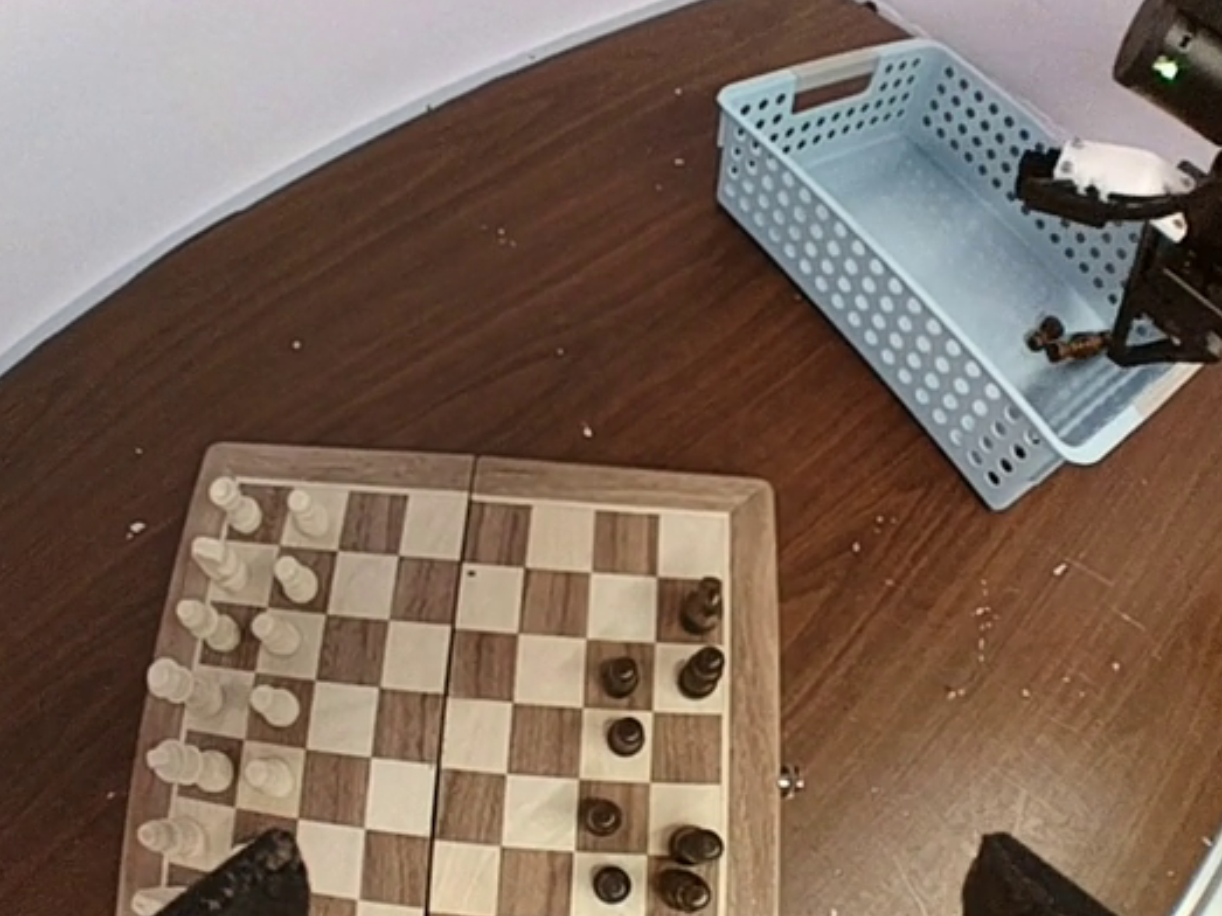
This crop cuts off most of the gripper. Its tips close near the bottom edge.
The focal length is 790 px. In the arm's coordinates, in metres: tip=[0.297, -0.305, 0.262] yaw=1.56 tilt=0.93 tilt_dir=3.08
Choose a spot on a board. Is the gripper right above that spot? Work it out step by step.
Board: at (482, 580)
Going straight down, the gripper lands at: (602, 880)
Gap right in the picture ≈ -0.054 m
Gap up in the picture ≈ 0.127 m
Picture right, in the arm's axes = (cos(yaw), sin(yaw)) = (cos(1.56), sin(1.56)) = (0.011, 1.000)
Picture up, in the arm's axes = (-sin(yaw), cos(yaw)) = (-1.000, 0.011)
Move = gap right × picture right + gap up × picture up = -0.054 × (0.011, 1.000) + 0.127 × (-1.000, 0.011) = (-0.128, -0.053) m
New position = tip + move = (0.297, -0.305) + (-0.128, -0.053) = (0.169, -0.358) m
Distance to move = √((-0.128)² + (-0.053)²) = 0.139 m
Lined up (within 0.02 m)? 0.139 ≥ 0.02, so no
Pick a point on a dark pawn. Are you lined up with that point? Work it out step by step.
Dark pawn: at (699, 674)
Going straight down, the gripper lands at: (602, 880)
Gap right in the picture ≈ 0.036 m
Gap up in the picture ≈ 0.080 m
Picture right, in the arm's axes = (cos(yaw), sin(yaw)) = (cos(1.56), sin(1.56)) = (0.011, 1.000)
Picture up, in the arm's axes = (-sin(yaw), cos(yaw)) = (-1.000, 0.011)
Move = gap right × picture right + gap up × picture up = 0.036 × (0.011, 1.000) + 0.080 × (-1.000, 0.011) = (-0.080, 0.037) m
New position = tip + move = (0.297, -0.305) + (-0.080, 0.037) = (0.217, -0.268) m
Distance to move = √((-0.080)² + 0.037²) = 0.088 m
Lined up (within 0.02 m)? 0.088 ≥ 0.02, so no
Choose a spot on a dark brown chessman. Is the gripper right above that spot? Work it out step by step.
Dark brown chessman: at (706, 599)
Going straight down, the gripper lands at: (602, 880)
Gap right in the picture ≈ 0.041 m
Gap up in the picture ≈ 0.111 m
Picture right, in the arm's axes = (cos(yaw), sin(yaw)) = (cos(1.56), sin(1.56)) = (0.011, 1.000)
Picture up, in the arm's axes = (-sin(yaw), cos(yaw)) = (-1.000, 0.011)
Move = gap right × picture right + gap up × picture up = 0.041 × (0.011, 1.000) + 0.111 × (-1.000, 0.011) = (-0.111, 0.042) m
New position = tip + move = (0.297, -0.305) + (-0.111, 0.042) = (0.186, -0.263) m
Distance to move = √((-0.111)² + 0.042²) = 0.119 m
Lined up (within 0.02 m)? 0.119 ≥ 0.02, so no
